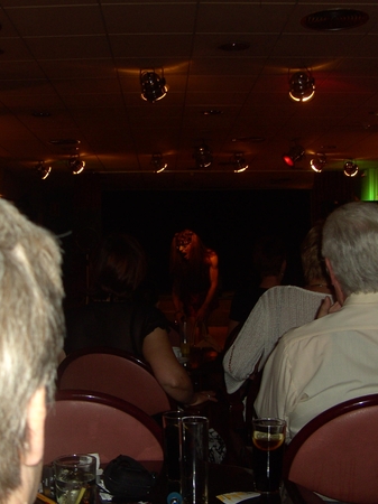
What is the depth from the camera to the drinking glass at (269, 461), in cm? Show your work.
Edge pixels: (269, 418), (269, 493)
True size parallel to the image plane ≈ 14.4 cm
Size in the image = 493 - 418 = 75 px
Focal length ≈ 720 px
Distance = focal length · true size / size in the image = 720 · 14.4 / 75 = 138.2 cm
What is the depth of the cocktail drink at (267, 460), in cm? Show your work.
Edge pixels: (269, 418), (266, 493)
True size parallel to the image plane ≈ 14.5 cm
Size in the image = √((269 - 266)² + (493 - 418)²) = 75 px
Distance = focal length · true size / size in the image = 720 · 14.5 / 75 = 139.2 cm
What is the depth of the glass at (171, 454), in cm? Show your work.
Edge pixels: (175, 410), (170, 488)
True size parallel to the image plane ≈ 15.5 cm
Size in the image = √((175 - 170)² + (488 - 410)²) = 78 px
Distance = focal length · true size / size in the image = 720 · 15.5 / 78 = 143.1 cm
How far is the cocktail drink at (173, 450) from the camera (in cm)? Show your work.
Edge pixels: (174, 410), (169, 491)
True size parallel to the image plane ≈ 16.1 cm
Size in the image = √((174 - 169)² + (491 - 410)²) = 81 px
Distance = focal length · true size / size in the image = 720 · 16.1 / 81 = 143.1 cm
